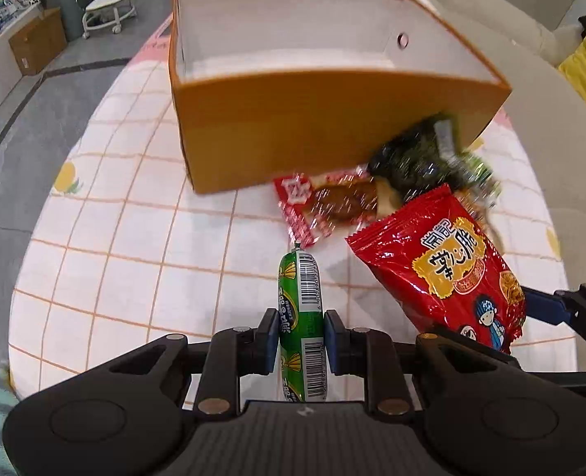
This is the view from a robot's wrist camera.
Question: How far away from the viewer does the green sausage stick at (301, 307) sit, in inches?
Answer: 5.3 in.

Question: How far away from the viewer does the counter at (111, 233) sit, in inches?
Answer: 8.7 in.

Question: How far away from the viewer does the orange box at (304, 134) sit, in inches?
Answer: 8.4 in.

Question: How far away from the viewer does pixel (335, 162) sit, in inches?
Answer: 10.0 in.

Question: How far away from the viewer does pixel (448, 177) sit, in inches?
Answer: 9.0 in.

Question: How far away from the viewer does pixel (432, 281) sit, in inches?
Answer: 5.7 in.

